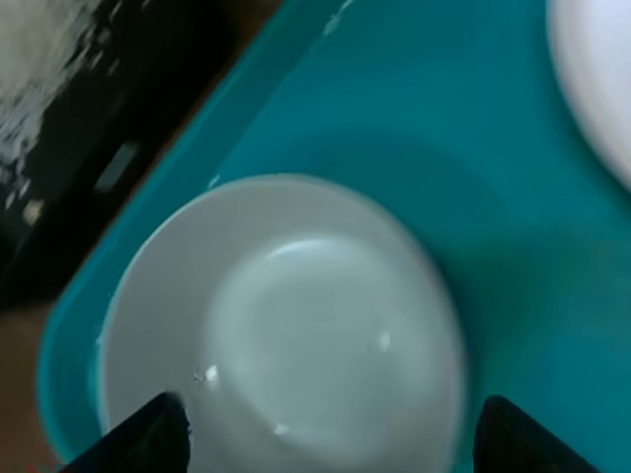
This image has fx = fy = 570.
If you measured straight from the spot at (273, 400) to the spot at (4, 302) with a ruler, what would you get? about 12.3 cm
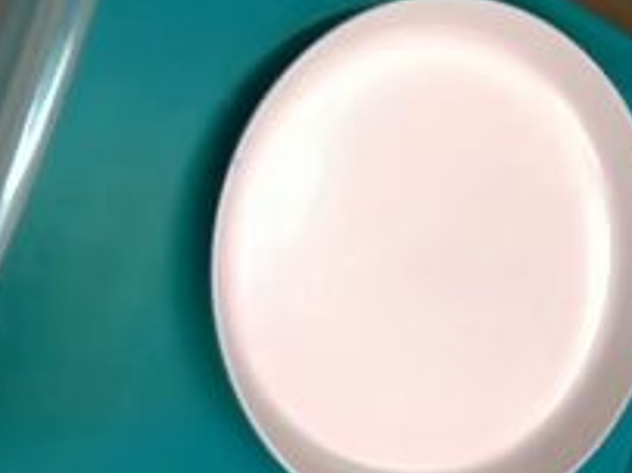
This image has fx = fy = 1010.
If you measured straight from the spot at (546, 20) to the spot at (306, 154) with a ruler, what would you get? about 11.1 cm
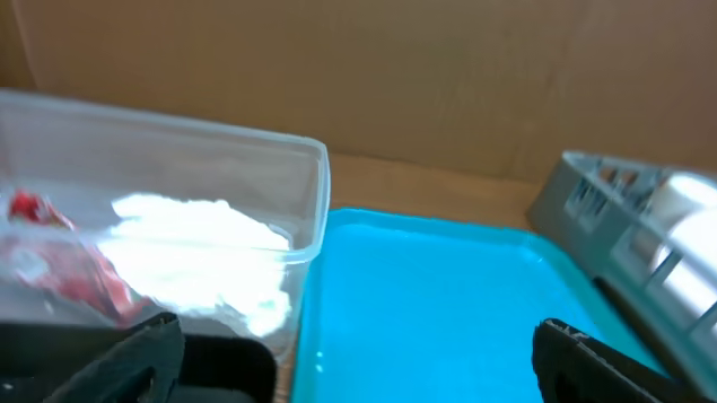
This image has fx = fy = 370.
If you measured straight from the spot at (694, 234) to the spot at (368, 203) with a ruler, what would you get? about 34.4 cm
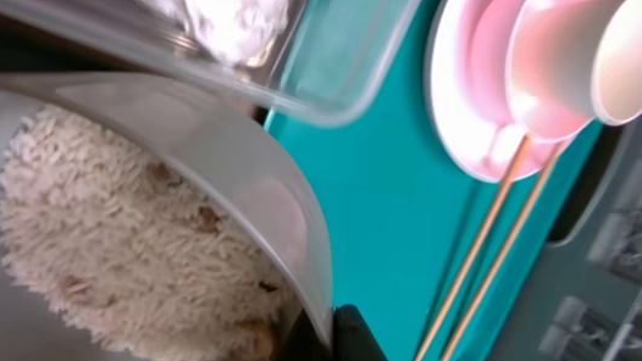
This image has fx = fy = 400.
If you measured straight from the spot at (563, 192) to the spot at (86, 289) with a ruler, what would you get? about 39.3 cm
